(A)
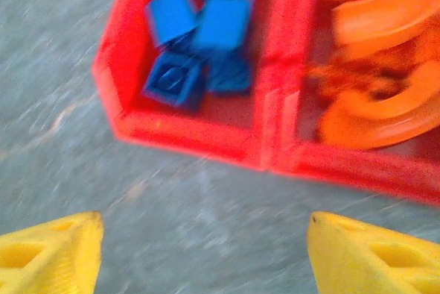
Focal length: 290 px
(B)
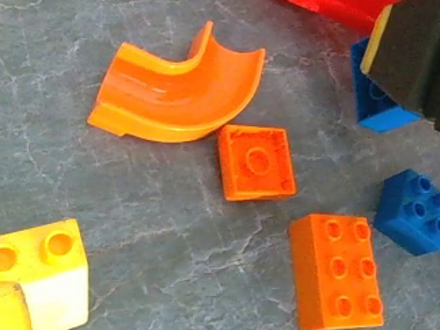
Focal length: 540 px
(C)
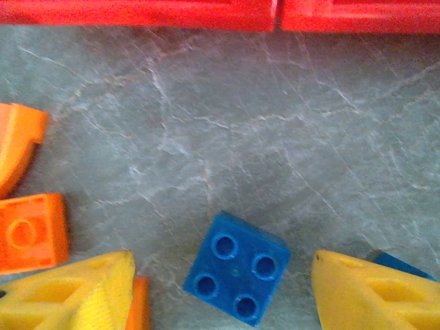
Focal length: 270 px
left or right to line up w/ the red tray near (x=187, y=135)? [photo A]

left

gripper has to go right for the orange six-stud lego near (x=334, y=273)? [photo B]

yes

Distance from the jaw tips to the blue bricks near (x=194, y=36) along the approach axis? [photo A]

around 142 millimetres

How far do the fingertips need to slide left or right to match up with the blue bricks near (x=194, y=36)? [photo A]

left 8 millimetres

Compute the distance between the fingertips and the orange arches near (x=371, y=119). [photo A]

around 134 millimetres

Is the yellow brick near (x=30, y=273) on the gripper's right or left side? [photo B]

left

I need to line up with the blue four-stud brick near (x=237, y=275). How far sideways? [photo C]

right 5 millimetres

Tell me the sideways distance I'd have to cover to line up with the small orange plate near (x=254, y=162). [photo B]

left 15 millimetres

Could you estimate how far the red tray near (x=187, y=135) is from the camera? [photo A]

around 207 millimetres

